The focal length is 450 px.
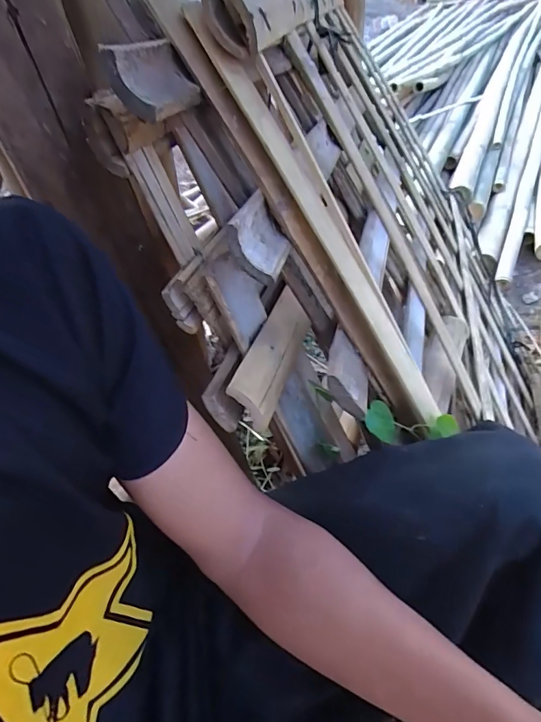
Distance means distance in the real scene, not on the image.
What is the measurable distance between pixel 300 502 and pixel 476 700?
0.601 ft

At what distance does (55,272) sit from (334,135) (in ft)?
1.61

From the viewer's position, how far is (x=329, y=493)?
37.7 centimetres

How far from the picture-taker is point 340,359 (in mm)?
364

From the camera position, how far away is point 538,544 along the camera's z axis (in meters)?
0.29

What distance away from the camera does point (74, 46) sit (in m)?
0.36

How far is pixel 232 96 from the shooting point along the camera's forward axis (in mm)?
316

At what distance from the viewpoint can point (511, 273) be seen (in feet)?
5.22

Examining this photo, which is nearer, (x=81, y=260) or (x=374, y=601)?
(x=81, y=260)

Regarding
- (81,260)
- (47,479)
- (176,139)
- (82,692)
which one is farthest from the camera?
(176,139)

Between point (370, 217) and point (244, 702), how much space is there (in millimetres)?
541

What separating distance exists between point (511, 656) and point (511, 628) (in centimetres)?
1.6

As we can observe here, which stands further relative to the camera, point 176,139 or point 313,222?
point 176,139

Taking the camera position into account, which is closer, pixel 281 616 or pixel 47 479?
pixel 47 479

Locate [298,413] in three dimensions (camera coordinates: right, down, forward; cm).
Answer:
(2.9, 5.3, 44.9)

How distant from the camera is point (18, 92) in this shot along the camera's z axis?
352 millimetres

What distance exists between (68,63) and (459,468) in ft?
1.45

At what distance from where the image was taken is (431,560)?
298mm

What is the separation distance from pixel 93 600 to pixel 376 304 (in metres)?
0.29

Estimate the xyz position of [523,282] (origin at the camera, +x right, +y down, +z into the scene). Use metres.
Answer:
(0.906, -0.281, 1.595)

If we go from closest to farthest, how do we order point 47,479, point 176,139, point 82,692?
point 47,479
point 82,692
point 176,139

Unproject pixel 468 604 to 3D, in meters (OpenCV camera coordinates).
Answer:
(0.125, 0.153, 0.280)

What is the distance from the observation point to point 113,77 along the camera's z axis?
0.854ft
